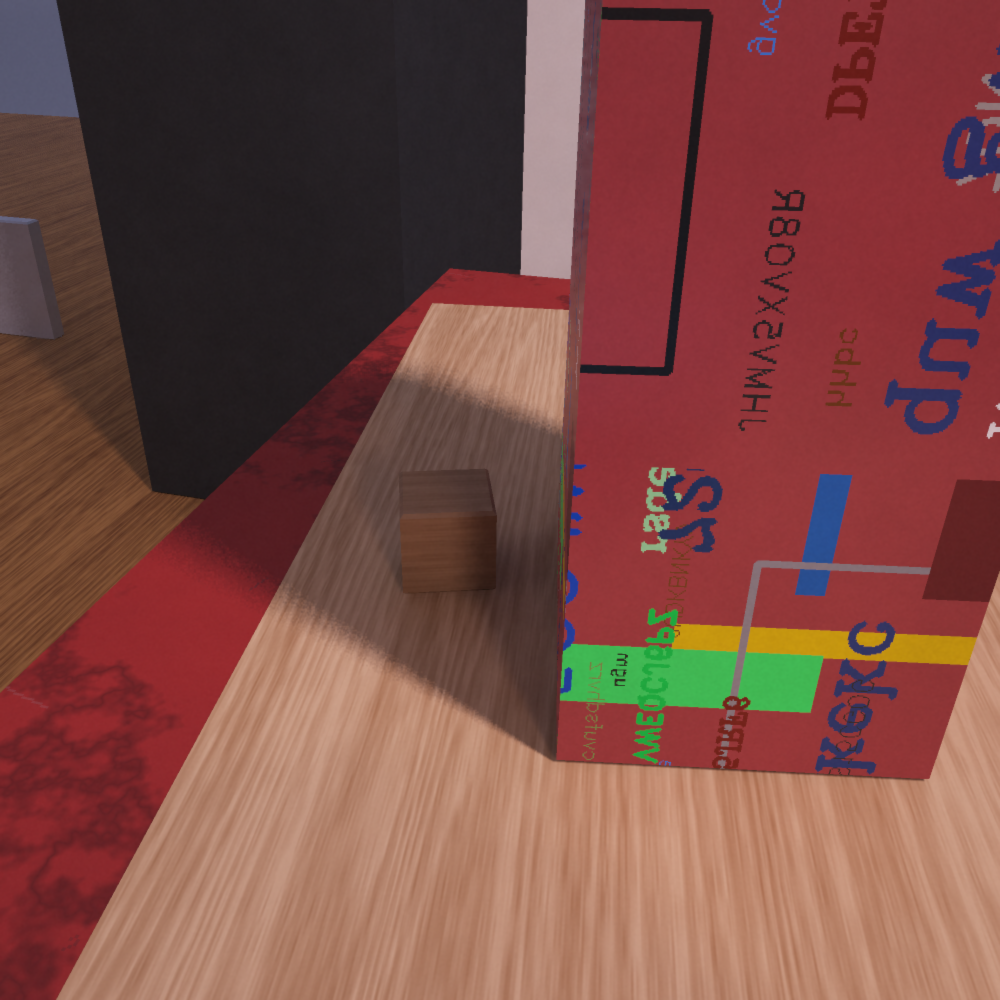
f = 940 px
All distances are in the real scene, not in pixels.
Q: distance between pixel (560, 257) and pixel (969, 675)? 19 inches.
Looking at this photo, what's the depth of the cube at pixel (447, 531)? 8 inches.
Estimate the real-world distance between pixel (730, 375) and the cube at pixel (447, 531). 4 inches.
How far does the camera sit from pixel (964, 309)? 5 inches.
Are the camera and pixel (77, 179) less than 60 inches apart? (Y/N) N.
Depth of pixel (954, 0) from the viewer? 4 inches.
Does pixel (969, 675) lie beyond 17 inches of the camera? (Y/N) N.
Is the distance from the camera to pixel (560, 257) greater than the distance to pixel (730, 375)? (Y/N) Y.
